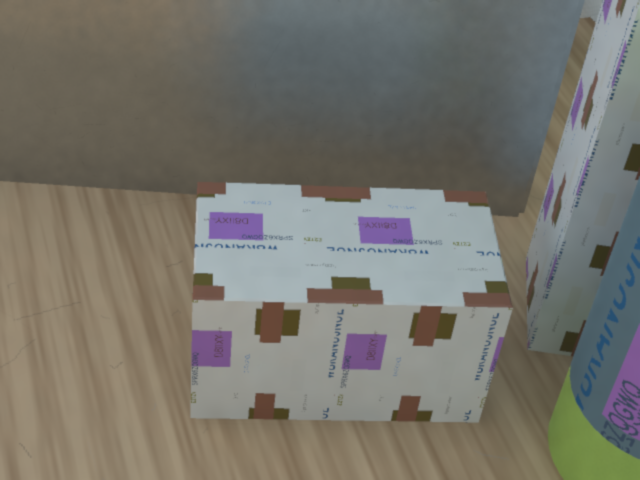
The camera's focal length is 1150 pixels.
In camera coordinates, the box at (344, 303) has a depth of 43.6 centimeters.
Taking depth into account, the spot at pixel (602, 400) and the spot at pixel (211, 36) are 23.3 centimeters apart.
From the viewpoint of this photo, the spot at pixel (338, 11) is 50.8 centimeters away.
Of the spot at pixel (64, 41) and the spot at pixel (489, 287), the one nearer the lens is the spot at pixel (489, 287).
The camera's distance to the spot at pixel (243, 46) is greater than its distance to the spot at pixel (602, 400) by 8.5 centimeters.
From the lens, the spot at pixel (162, 44) is about 52.1 centimeters away.
Judging by eye, the spot at pixel (211, 36) is 51.7 centimeters from the camera.
